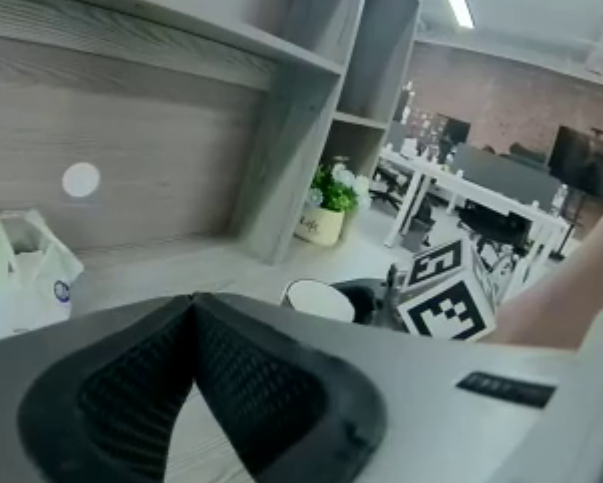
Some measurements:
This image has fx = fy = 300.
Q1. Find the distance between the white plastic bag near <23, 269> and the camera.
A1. Approx. 20.4 centimetres.

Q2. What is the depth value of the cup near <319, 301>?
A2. Approx. 36.4 centimetres.

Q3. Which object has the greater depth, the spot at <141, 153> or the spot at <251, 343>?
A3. The spot at <141, 153>.

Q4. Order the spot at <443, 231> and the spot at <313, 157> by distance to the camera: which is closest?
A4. The spot at <313, 157>.

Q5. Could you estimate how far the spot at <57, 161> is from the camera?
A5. Approx. 27.3 centimetres.

